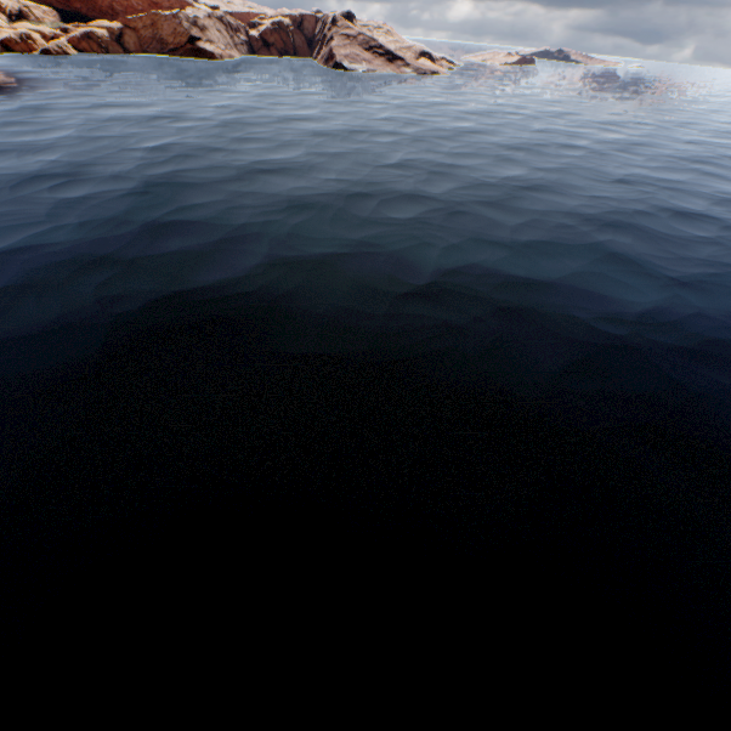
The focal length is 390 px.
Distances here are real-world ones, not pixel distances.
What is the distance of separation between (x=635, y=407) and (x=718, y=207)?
28549 mm

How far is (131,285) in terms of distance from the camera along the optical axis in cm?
1613

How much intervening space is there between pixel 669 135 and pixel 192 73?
7593cm

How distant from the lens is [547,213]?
2625cm

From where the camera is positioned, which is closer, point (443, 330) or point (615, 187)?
point (443, 330)

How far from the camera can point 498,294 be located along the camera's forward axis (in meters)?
17.6

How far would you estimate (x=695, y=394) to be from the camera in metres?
13.5

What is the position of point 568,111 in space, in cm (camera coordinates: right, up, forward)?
(3375, 4232, 6379)

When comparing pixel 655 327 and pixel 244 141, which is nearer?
pixel 655 327

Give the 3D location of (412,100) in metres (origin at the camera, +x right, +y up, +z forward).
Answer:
(7.41, 42.21, 60.97)

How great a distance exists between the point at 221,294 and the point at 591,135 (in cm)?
5448

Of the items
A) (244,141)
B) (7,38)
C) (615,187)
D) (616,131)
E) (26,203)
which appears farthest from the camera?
(7,38)

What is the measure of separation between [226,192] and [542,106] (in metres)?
66.1

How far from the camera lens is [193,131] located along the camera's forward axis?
3625 cm

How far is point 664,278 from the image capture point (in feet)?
65.7

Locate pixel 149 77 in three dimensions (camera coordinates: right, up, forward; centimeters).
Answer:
(-3387, 4538, 6025)

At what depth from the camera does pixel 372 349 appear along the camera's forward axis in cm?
1411

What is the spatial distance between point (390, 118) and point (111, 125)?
30604mm

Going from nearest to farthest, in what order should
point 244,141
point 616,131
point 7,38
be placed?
point 244,141
point 616,131
point 7,38

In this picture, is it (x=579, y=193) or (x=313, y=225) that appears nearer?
(x=313, y=225)

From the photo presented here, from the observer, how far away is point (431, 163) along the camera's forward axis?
3358cm

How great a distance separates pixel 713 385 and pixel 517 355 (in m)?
6.93

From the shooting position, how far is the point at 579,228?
24.5m
